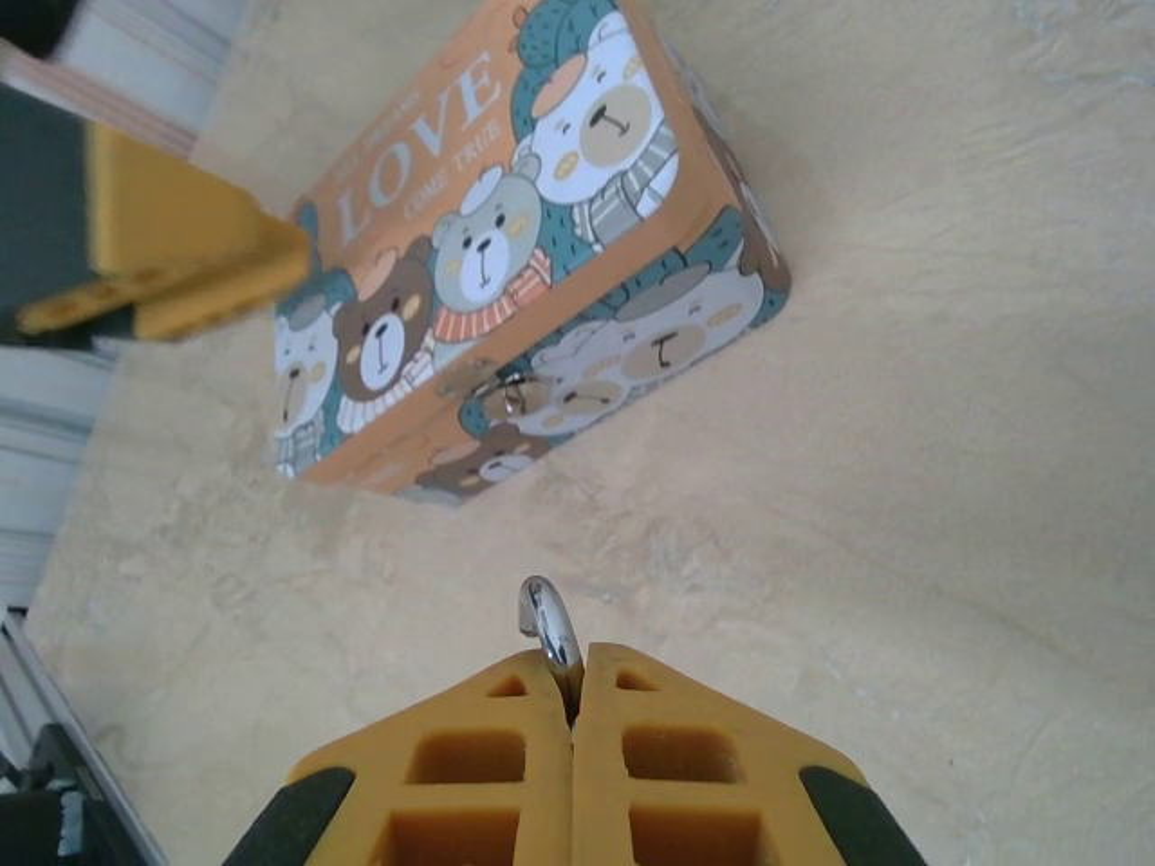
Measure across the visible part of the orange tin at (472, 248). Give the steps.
Physical span ≈ 13.6 cm
Endpoints: (387, 108), (582, 429)
Span in pixels = √((582 - 387)² + (429 - 108)²) = 376 px
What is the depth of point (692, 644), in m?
0.211
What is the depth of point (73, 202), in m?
0.148
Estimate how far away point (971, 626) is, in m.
0.166
